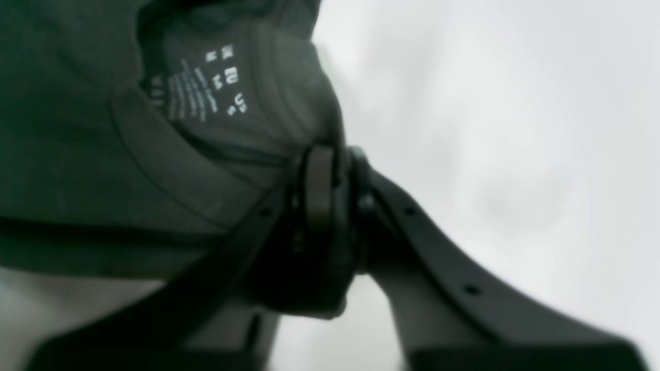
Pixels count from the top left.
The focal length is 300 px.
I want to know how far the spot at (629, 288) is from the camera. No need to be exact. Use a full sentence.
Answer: The spot at (629, 288) lies at roughly 17 cm from the camera.
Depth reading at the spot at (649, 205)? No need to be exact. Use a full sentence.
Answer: The depth of the spot at (649, 205) is 18 cm.
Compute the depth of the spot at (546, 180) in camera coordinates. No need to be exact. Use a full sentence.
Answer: The camera sees the spot at (546, 180) at a depth of 18 cm.
